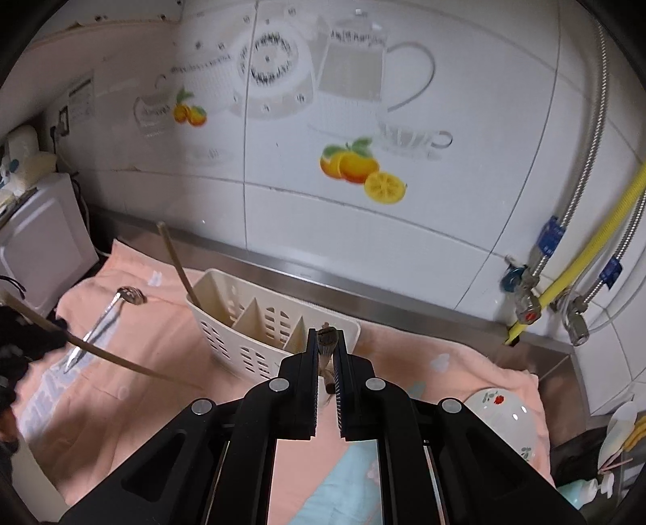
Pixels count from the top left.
Q1. I want to know how far the point at 419,70 is from the camera.
A1. 16.3 centimetres

Q2. Distance between the point at 324,350 and the point at 271,280 please
A2. 25.0 centimetres

Q3. Measure the point at 268,372 to the point at 461,134, straight line.
A3. 33.7 centimetres

Q4. How far apart are the point at 419,70 and the point at 256,233 in real space, point to point?
A4. 29.6 centimetres

Q5. How far does the point at 268,372 lie from the point of view of this shot?
A5. 27.5 centimetres

Q6. Hey, which is nearer the camera, the point at 324,350 or the point at 271,280?
A6. the point at 324,350

